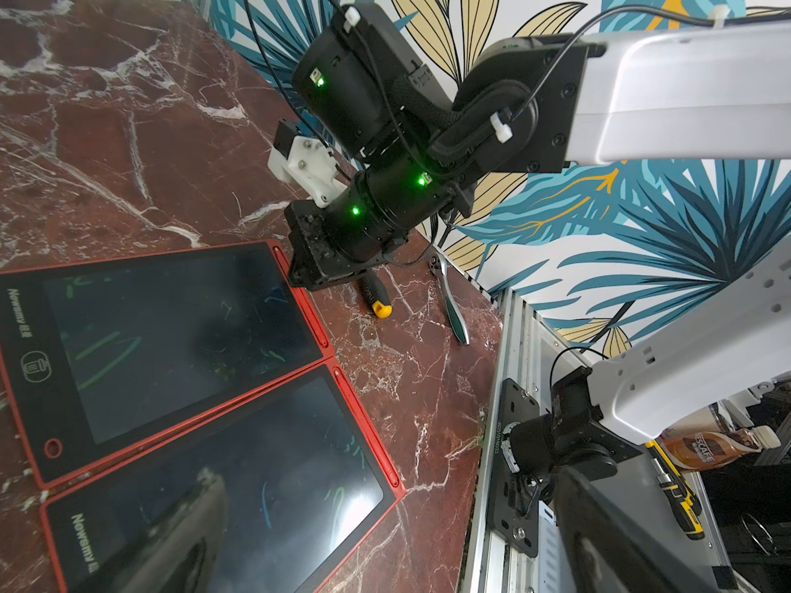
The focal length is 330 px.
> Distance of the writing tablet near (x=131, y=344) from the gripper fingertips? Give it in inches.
The fingertips are 10.0 inches from the writing tablet near (x=131, y=344).
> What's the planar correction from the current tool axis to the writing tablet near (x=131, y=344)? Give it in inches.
Aligning the claw with the writing tablet near (x=131, y=344) in the gripper's frame takes 7.8 inches to the left and 2.3 inches down.
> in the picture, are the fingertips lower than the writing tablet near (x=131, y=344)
Yes.
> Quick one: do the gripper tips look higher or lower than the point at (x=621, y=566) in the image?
The gripper tips are higher in the image.
